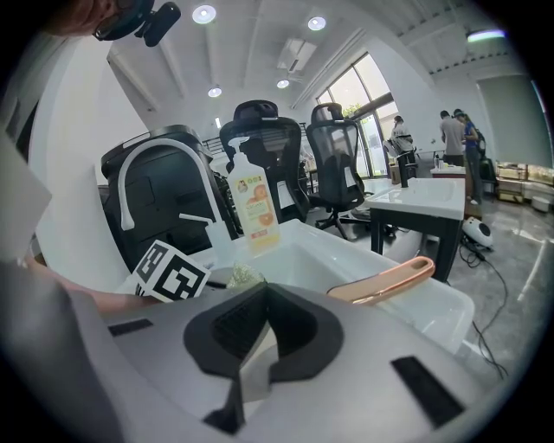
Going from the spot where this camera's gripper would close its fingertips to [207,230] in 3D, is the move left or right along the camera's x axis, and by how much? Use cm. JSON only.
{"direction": "left", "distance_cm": 16.7}

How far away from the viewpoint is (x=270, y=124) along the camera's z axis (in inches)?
24.34

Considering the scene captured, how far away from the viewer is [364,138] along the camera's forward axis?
361.7 cm

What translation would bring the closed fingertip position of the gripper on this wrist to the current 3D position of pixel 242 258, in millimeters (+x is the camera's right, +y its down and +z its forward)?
(-76, 49, 242)

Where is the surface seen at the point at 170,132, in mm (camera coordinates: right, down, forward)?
(-417, -360, 389)

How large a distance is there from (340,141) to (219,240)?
108.4 cm

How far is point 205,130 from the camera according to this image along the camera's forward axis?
3.766 metres

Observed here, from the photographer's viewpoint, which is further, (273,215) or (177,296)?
(273,215)

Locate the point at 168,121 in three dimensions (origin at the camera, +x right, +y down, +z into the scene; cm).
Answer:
(-354.2, -338.8, 306.6)

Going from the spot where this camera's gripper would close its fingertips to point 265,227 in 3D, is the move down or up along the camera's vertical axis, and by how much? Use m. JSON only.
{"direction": "up", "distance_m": 0.036}

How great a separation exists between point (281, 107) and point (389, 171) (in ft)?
15.471

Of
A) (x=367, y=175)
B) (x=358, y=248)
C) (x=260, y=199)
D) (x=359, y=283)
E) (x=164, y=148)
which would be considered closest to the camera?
(x=359, y=283)

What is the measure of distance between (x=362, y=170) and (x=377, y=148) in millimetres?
1001

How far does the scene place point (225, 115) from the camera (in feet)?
12.479

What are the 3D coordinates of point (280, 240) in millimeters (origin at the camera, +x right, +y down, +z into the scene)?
(22, 55, 363)

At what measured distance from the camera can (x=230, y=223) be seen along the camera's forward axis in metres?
0.656

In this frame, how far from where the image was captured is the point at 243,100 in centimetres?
378.4

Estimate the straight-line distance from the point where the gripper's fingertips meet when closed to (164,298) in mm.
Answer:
128

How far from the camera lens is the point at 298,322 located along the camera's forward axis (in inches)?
2.72

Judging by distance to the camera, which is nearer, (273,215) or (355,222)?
(273,215)

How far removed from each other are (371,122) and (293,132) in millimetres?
4798

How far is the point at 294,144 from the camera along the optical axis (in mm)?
745

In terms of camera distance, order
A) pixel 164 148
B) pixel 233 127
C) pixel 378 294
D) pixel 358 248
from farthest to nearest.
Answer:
pixel 233 127 > pixel 164 148 > pixel 358 248 > pixel 378 294

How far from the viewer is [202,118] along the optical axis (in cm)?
354.7

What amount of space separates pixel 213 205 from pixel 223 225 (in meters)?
0.058

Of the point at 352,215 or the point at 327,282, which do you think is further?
the point at 352,215

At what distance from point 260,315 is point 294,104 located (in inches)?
264.61
